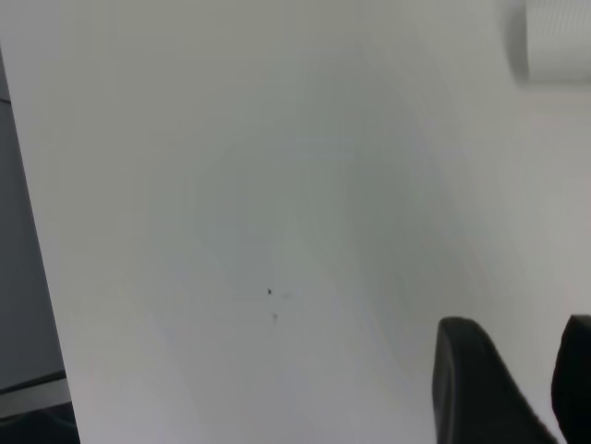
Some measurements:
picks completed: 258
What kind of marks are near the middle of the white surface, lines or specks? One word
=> specks
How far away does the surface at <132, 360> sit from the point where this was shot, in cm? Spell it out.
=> fifty-one centimetres
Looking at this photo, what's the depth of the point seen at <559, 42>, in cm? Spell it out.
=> thirty-nine centimetres
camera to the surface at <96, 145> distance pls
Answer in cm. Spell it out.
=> fifty-three centimetres
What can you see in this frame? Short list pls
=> black gripper fingers, white surface, part of a white object
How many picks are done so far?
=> 258 picks
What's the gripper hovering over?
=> a plain white surface, like a tabletop
